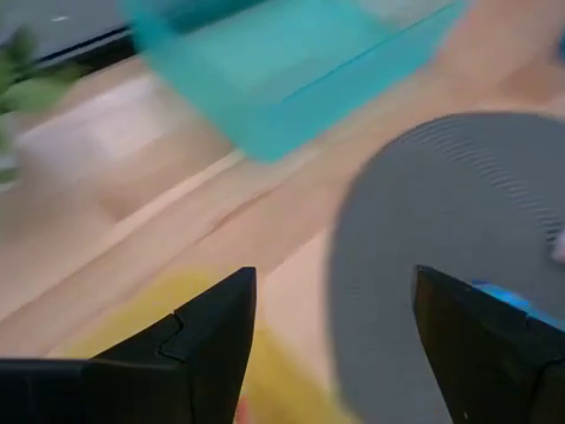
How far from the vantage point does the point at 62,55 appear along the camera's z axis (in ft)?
1.03

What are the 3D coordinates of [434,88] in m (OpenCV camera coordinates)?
(0.145, -0.117, 0.359)

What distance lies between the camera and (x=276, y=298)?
9.23 inches

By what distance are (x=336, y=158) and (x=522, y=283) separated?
6.17 inches

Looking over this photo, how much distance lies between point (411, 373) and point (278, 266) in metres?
0.10

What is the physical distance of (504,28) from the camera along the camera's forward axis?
43.1cm

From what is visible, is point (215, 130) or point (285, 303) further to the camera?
point (215, 130)

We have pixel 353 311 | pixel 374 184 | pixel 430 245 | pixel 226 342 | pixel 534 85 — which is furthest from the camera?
pixel 534 85

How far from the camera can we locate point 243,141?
28.6 cm

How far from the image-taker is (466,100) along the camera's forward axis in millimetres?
353

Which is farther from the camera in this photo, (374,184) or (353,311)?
(374,184)

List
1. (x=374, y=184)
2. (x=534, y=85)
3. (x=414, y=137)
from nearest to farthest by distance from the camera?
1. (x=374, y=184)
2. (x=414, y=137)
3. (x=534, y=85)

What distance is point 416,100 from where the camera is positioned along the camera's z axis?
34.7 centimetres

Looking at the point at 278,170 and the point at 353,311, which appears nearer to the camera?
the point at 353,311

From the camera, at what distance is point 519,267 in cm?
25.8

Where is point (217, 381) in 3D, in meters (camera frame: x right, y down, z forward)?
(-0.012, 0.032, 0.072)

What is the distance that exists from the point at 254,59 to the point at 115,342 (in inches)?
10.63

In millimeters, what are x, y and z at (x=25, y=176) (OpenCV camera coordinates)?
(-182, -25, 270)

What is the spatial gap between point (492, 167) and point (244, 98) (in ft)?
0.69

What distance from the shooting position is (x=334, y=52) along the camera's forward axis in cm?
37.6

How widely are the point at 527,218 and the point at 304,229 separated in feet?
0.56

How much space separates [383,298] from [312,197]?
87mm

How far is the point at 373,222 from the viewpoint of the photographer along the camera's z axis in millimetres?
269
